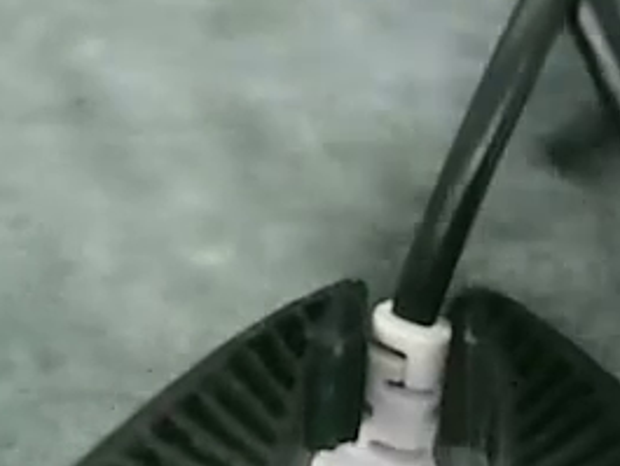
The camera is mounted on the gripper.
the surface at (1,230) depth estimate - 13.8 cm
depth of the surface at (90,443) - 14.3 cm
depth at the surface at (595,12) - 9.7 cm
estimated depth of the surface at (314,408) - 11.1 cm
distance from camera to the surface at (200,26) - 12.4 cm
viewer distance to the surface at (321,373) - 11.2 cm
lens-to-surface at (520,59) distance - 9.9 cm
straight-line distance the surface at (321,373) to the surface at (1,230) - 4.9 cm
